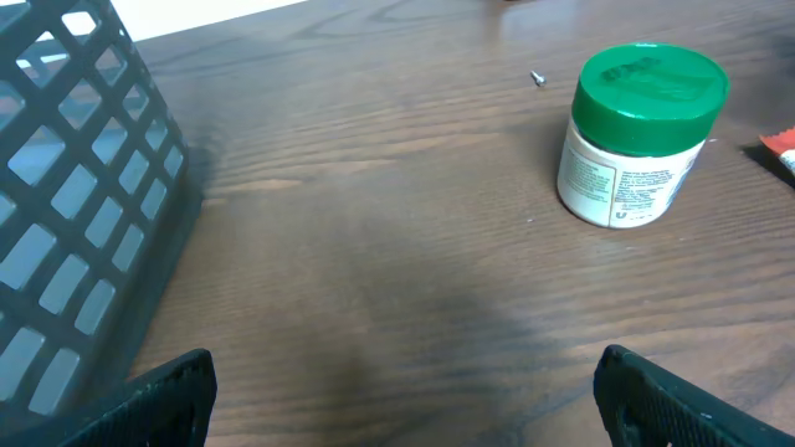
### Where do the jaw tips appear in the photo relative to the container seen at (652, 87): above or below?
below

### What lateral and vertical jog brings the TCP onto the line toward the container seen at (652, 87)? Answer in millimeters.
right: 122 millimetres and up: 47 millimetres

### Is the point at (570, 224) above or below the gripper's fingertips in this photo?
above

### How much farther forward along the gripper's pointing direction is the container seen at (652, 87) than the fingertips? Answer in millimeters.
131 millimetres

